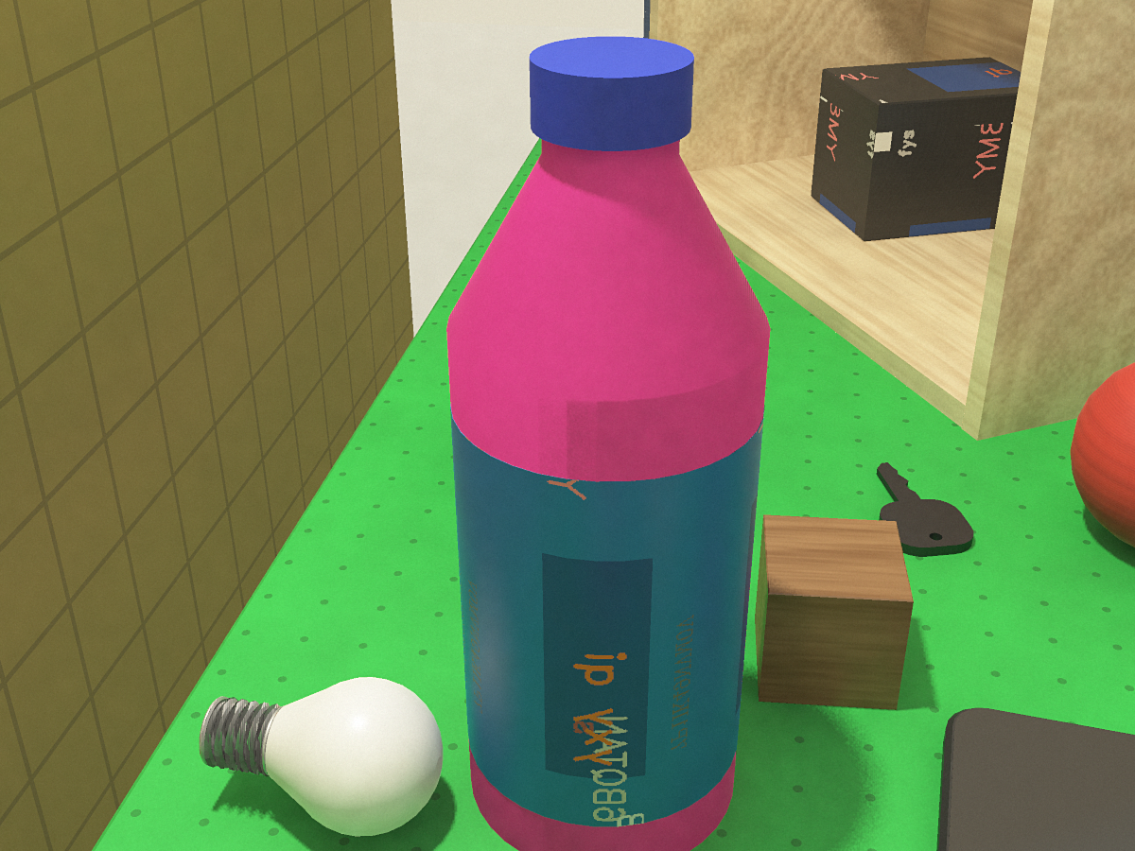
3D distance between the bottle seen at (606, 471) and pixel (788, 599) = 0.104 metres
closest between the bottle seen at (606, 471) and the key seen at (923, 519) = the bottle
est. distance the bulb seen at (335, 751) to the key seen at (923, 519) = 0.212 metres
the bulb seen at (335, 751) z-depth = 0.290 metres
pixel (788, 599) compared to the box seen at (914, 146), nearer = pixel (788, 599)
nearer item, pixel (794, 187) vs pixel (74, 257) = pixel (74, 257)
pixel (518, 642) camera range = 0.273 metres
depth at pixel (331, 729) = 0.293 metres
